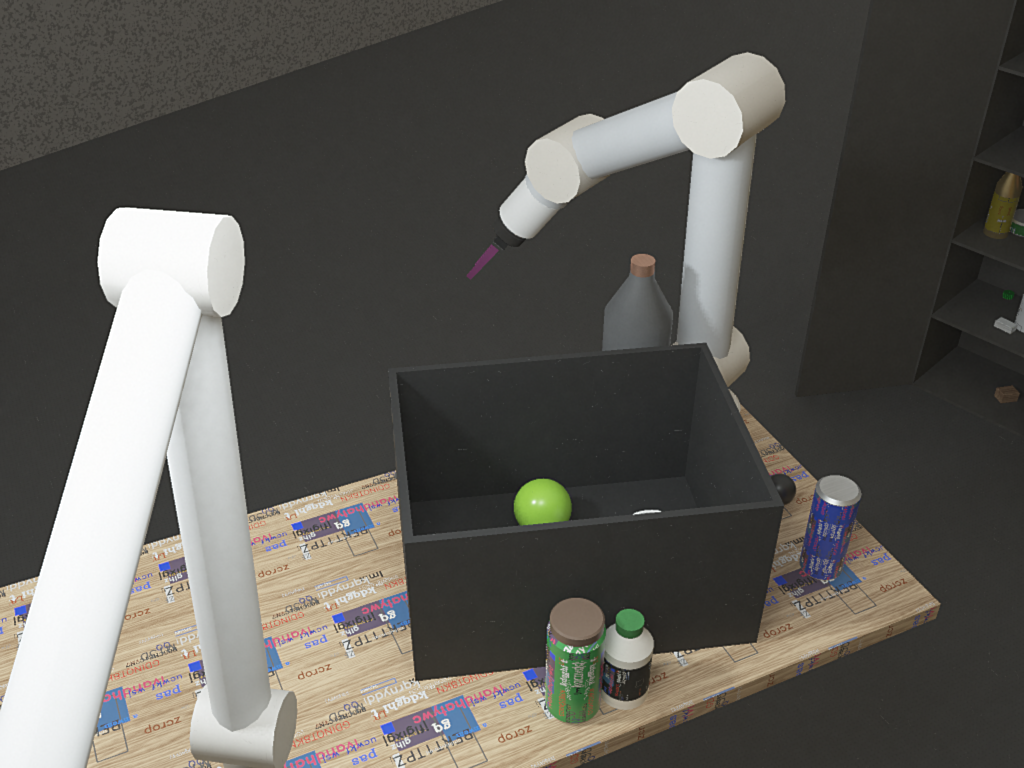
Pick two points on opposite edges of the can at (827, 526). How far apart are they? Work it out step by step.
Real size ≈ 5.1 cm
Edges: (808, 522), (851, 533)
Size in pixels = √((851 − 808)² + (533 − 522)²) = 44 px
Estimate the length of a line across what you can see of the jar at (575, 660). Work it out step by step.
Real size ≈ 5.9 cm
Edges: (546, 659), (603, 662)
Size in pixels = √((603 − 546)² + (662 − 659)²) = 57 px
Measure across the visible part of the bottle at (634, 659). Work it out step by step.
Real size ≈ 5.0 cm
Edges: (604, 657), (651, 661)
Size in pixels = √((651 − 604)² + (661 − 657)²) = 47 px
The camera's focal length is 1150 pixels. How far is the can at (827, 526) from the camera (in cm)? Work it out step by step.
Depth = focal length × real size ÷ size in pixels = 1150 × 5.1 ÷ 44 = 133.3 cm
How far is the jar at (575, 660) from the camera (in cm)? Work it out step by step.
Depth = focal length × real size ÷ size in pixels = 1150 × 5.9 ÷ 57 = 119.0 cm
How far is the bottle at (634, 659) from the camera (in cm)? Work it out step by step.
Depth = focal length × real size ÷ size in pixels = 1150 × 5.0 ÷ 47 = 122.3 cm
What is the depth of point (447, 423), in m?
1.454
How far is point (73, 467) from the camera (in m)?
0.720
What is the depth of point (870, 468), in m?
2.733
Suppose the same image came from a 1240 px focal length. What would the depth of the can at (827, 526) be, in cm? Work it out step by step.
Depth = focal length × real size ÷ size in pixels = 1240 × 5.1 ÷ 44 = 143.7 cm
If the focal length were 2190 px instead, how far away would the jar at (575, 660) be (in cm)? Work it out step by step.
Depth = focal length × real size ÷ size in pixels = 2190 × 5.9 ÷ 57 = 226.7 cm
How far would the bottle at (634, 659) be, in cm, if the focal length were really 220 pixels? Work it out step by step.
Depth = focal length × real size ÷ size in pixels = 220 × 5.0 ÷ 47 = 23.4 cm
